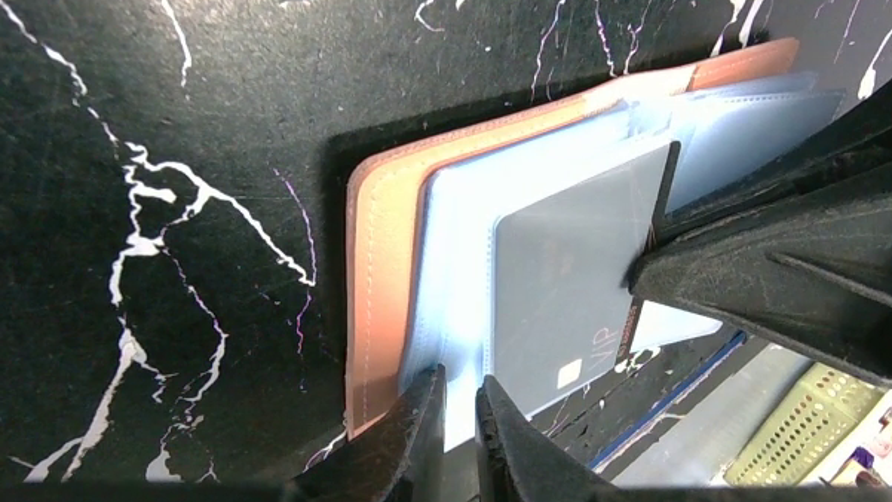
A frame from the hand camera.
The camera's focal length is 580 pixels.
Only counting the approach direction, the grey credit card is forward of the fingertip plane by 0.8 in.
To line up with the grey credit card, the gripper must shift right.
